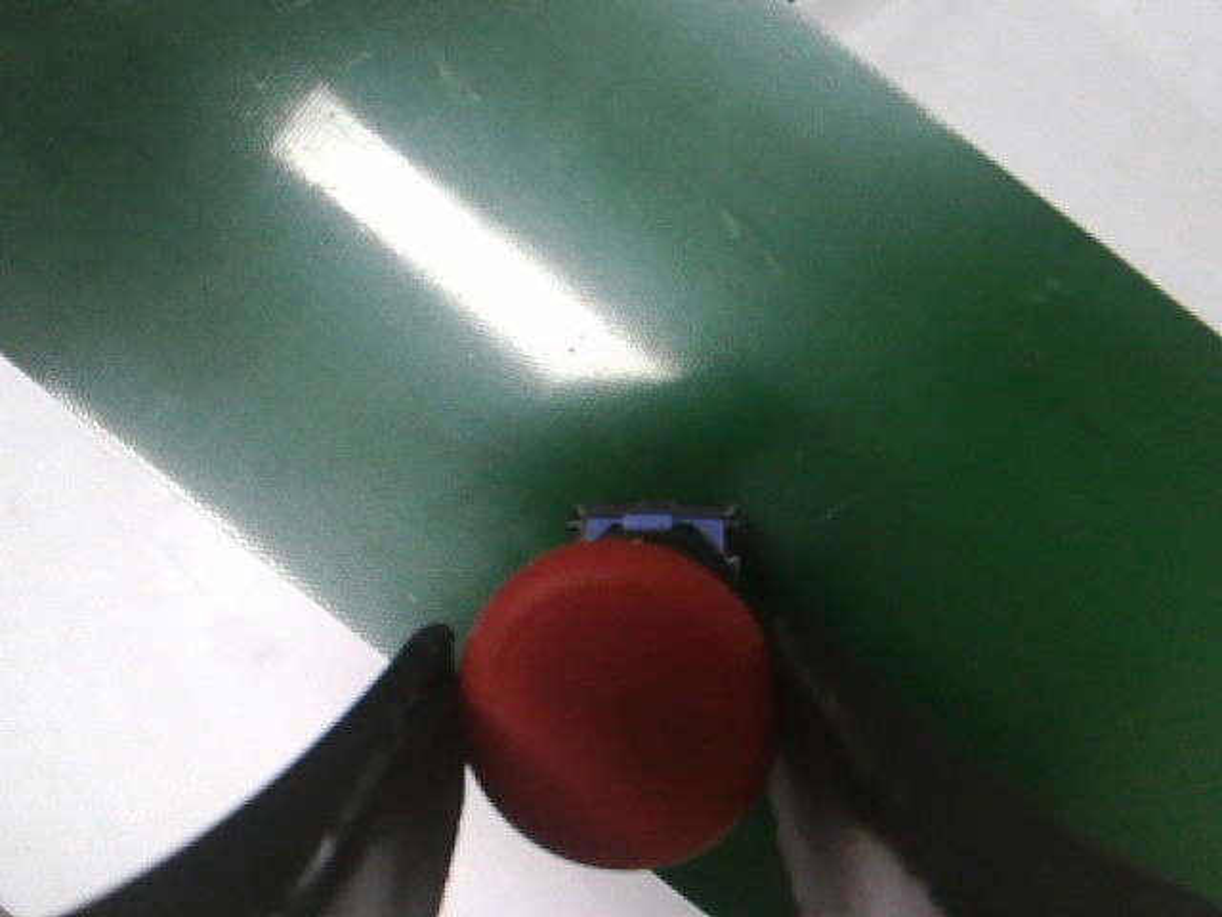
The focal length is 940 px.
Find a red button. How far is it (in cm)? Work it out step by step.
Location: (617, 673)
Edges: (617, 541), (617, 866)
Size in the image = 866 - 541 = 325 px
True size ≈ 3.3 cm
Distance = focal length · true size / size in the image = 940 · 3.3 / 325 = 9.5 cm
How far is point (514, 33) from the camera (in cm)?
18.4
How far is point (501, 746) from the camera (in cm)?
9.9
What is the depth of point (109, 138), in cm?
18.9
